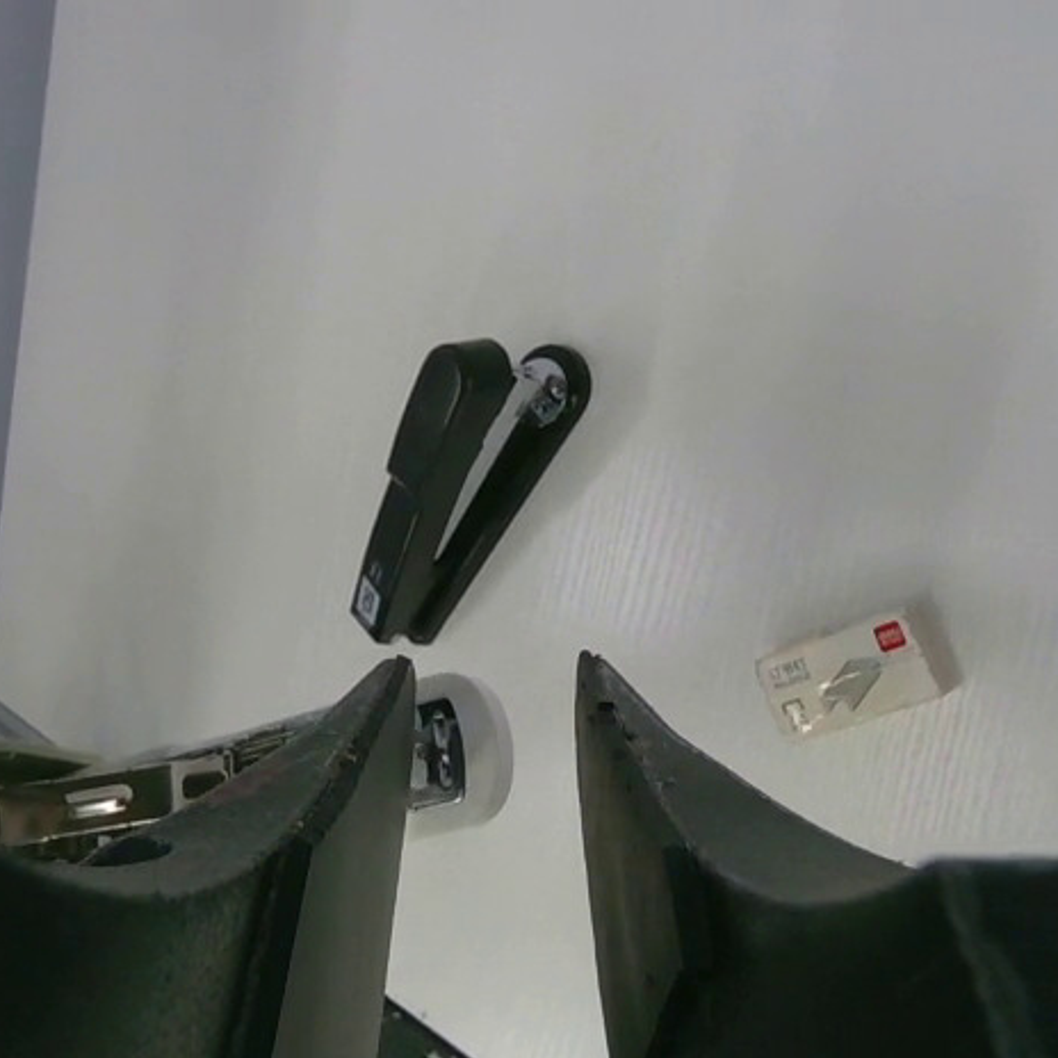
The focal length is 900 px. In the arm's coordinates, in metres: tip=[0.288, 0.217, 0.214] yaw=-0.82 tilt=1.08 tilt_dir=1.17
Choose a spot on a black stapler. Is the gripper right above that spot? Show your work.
Black stapler: pixel (486, 420)
Where the gripper would land: (830, 644)
Error right in the image ≈ -0.118 m
Error up in the image ≈ 0.083 m
Image right, in the arm's axes = (cos(yaw), sin(yaw)) = (cos(-0.82), sin(-0.82)) = (0.682, -0.731)
Image up, in the arm's axes = (-sin(yaw), cos(yaw)) = (0.731, 0.682)
Move = error right × image right + error up × image up = -0.118 × (0.682, -0.731) + 0.083 × (0.731, 0.682) = (-0.020, 0.143) m
New position = tip + move = (0.288, 0.217) + (-0.020, 0.143) = (0.268, 0.360) m
Distance to move = √((-0.020)² + 0.143²) = 0.144 m
Lined up (within 0.02 m)? 0.144 ≥ 0.02, so no
